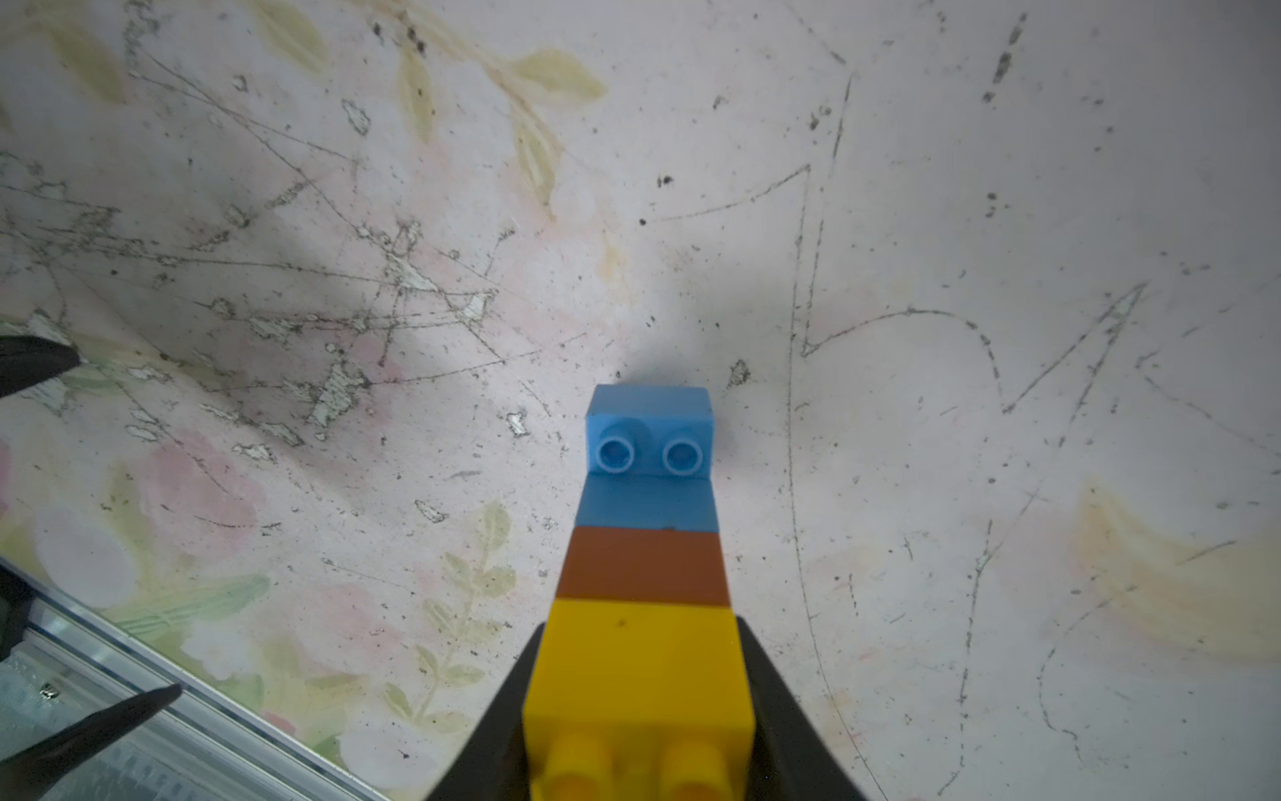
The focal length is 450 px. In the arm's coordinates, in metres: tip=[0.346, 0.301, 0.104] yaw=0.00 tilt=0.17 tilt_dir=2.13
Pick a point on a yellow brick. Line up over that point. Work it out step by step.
Yellow brick: pixel (641, 665)
Spot straight below the gripper: (658, 455)
Gap right in the picture ≈ 0.002 m
Gap up in the picture ≈ 0.017 m (measured parallel to the ground, though from here the point appears below the landing spot)
Picture right, in the arm's axes = (cos(yaw), sin(yaw)) = (cos(0.00), sin(0.00)) = (1.000, 0.000)
Picture up, in the arm's axes = (-sin(yaw), cos(yaw)) = (0.000, 1.000)
Move = gap right · picture right + gap up · picture up = 0.002 · (1.000, 0.000) + 0.017 · (0.000, 1.000) = (0.002, 0.017) m
Target = tip + move = (0.346, 0.301) + (0.002, 0.017) = (0.348, 0.318) m
Distance to move = √(0.002² + 0.017²) = 0.017 m
Lined up before moving (within 0.02 m)? 0.017 < 0.02, so yes
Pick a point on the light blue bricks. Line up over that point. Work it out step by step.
Light blue bricks: pixel (649, 445)
Spot straight below the gripper: (658, 455)
Gap right in the picture ≈ 0.000 m
Gap up in the picture ≈ 0.031 m
Picture right, in the arm's axes = (cos(yaw), sin(yaw)) = (cos(0.00), sin(0.00)) = (1.000, 0.000)
Picture up, in the arm's axes = (-sin(yaw), cos(yaw)) = (0.000, 1.000)
Move = gap right · picture right + gap up · picture up = 0.000 · (1.000, 0.000) + 0.031 · (0.000, 1.000) = (0.000, 0.031) m
Target = tip + move = (0.346, 0.301) + (0.000, 0.031) = (0.346, 0.332) m
Distance to move = √(0.000² + 0.031²) = 0.031 m
Lined up before moving (within 0.02 m)? 0.031 ≥ 0.02, so no
